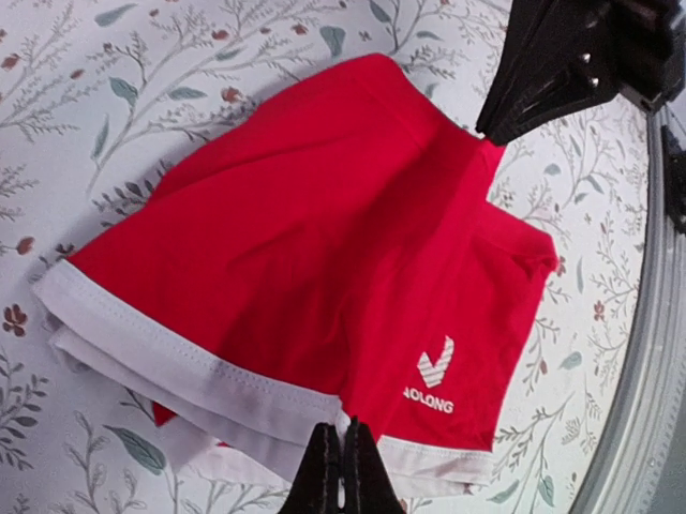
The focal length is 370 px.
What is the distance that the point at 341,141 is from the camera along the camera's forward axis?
0.187 meters

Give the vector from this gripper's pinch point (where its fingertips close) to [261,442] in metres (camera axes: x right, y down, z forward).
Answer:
(-0.031, 0.022, 0.032)

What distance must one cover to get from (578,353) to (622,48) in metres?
0.213

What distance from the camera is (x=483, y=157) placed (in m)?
0.192

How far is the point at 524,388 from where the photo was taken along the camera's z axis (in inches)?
8.22

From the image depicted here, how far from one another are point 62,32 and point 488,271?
0.324 meters

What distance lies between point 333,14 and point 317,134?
5.04 inches

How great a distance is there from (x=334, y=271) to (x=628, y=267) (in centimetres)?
30.3

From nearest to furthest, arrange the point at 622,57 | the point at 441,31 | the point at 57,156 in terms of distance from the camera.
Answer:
the point at 622,57 → the point at 57,156 → the point at 441,31

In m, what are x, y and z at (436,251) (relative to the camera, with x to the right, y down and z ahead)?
(0.046, 0.000, 0.169)

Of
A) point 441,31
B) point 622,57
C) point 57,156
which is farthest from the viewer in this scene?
point 441,31

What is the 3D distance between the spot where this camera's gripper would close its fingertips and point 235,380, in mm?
60

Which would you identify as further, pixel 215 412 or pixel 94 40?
pixel 94 40

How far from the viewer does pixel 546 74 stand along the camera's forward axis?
131mm

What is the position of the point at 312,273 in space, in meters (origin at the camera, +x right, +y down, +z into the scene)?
(-0.012, 0.010, 0.163)

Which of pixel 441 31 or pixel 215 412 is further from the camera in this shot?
pixel 441 31

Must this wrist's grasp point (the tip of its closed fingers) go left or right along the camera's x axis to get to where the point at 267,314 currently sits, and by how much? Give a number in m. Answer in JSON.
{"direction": "left", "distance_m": 0.031}

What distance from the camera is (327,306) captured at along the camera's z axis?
154 millimetres

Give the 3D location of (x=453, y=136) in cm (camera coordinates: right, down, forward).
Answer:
(6.7, -6.8, 20.1)

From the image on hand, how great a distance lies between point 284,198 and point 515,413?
19.3 centimetres

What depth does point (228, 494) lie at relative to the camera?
5.74 inches

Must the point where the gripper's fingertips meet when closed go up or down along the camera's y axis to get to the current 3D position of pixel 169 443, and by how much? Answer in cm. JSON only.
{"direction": "down", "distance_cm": 3.7}

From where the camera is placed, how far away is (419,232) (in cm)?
16.7

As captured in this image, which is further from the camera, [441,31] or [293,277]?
[441,31]

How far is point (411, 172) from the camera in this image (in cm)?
19.1

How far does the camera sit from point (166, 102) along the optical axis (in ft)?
0.599

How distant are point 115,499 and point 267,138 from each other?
0.652 ft
